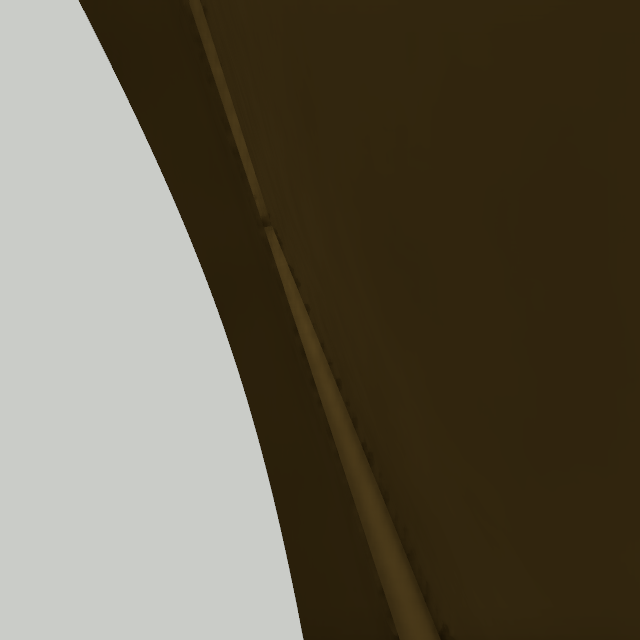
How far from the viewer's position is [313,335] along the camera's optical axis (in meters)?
2.107

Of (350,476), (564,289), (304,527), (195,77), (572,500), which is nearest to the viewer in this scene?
(304,527)

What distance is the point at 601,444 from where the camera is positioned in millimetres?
129

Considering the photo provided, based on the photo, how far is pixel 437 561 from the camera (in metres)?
0.552

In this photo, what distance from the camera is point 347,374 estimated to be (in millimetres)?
1001

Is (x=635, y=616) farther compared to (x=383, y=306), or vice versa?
(x=383, y=306)

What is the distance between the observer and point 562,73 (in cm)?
9.8

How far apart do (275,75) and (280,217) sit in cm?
122.4

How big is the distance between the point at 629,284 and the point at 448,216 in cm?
9.7

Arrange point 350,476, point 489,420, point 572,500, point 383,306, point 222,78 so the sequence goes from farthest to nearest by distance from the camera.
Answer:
point 222,78, point 350,476, point 383,306, point 489,420, point 572,500

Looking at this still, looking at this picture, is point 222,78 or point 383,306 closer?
point 383,306

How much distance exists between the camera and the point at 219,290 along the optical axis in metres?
0.022

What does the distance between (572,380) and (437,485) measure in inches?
12.25

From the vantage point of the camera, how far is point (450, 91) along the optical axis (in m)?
0.148

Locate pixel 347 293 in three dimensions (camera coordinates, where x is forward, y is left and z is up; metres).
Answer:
(0.560, -0.046, 0.044)

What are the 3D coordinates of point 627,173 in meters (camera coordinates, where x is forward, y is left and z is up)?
(0.090, -0.082, 0.039)

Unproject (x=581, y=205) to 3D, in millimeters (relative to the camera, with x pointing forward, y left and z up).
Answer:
(106, -82, 36)

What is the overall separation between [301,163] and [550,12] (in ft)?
1.752

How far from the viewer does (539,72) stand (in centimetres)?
10.5

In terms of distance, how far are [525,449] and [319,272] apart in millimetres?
706

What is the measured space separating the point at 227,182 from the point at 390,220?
0.726ft

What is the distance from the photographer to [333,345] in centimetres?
114.7

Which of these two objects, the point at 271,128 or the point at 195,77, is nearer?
the point at 195,77
